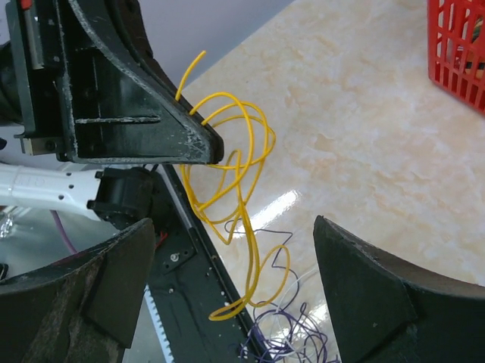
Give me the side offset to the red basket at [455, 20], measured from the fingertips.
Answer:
Lining my fingers up with the red basket takes a sideways move of 241 millimeters right.
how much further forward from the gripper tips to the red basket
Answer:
The remaining forward travel before the fingers are even with the red basket is 267 millimeters.
